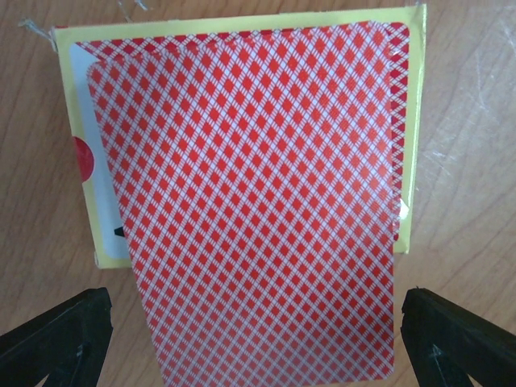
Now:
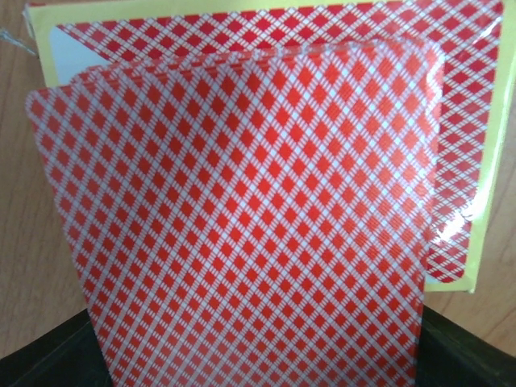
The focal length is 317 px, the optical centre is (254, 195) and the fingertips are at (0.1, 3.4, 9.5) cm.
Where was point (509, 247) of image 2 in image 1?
[436, 236]
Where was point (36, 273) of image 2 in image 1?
[31, 234]
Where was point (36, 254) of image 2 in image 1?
[34, 215]
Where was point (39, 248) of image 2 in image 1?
[36, 212]
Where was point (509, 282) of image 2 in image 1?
[436, 266]
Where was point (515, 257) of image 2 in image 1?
[440, 245]
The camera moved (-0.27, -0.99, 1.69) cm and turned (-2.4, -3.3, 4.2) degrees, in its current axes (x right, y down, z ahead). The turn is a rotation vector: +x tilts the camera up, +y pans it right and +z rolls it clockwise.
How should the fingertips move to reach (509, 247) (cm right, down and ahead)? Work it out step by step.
In image 1: (436, 236)
Lens distortion: small
With the camera's turn undone = (436, 236) rotated by (2.4, 3.3, -4.2) degrees = (463, 209)
Shift in x = 463 - 509 = -46 px
Pixels from centre = 463 - 254 = 209 px
Depth = (focal length * move right - pixels from centre * move ahead) / shift = (317 * (-0.27) - 209 * 1.69) / (-46) = (-85.59 - 353.21) / (-46) = -438.8 / (-46) = 9.5 cm
Right of the camera = (x - centre x) * depth / focal length = (509 - 254) * 9.5 / 317 = 7.6 cm
Down from the camera = (y - centre y) * depth / focal length = (247 - 195) * 9.5 / 317 = 1.6 cm
From the fingertips = (right, down, depth) - fingertips = (7.6, 1.6, 9.5) - (0.1, 3.4, 9.5) = (7.5, -1.8, 0.0) cm
Between the fingers? no
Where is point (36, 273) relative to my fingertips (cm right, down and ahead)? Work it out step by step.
In image 1: (31, 234)
Lens distortion: small
With the camera's turn undone = (31, 234) rotated by (2.4, 3.3, -4.2) degrees = (61, 234)
Shift in y = 234 - 273 = -39 px
Pixels from centre = 234 - 195 = 39 px
Depth = (focal length * move down - pixels from centre * move ahead) / shift = (317 * (-0.99) - 39 * 1.69) / (-39) = (-313.83 - 65.91) / (-39) = -379.74 / (-39) = 9.7 cm
Right of the camera = (x - centre x) * depth / focal length = (36 - 254) * 9.7 / 317 = -6.7 cm
Down from the camera = (y - centre y) * depth / focal length = (273 - 195) * 9.7 / 317 = 2.4 cm
From the fingertips = (right, down, depth) - fingertips = (-6.7, 2.4, 9.7) - (0.1, 3.4, 9.5) = (-6.8, -1.0, 0.2) cm
Between the fingers? no
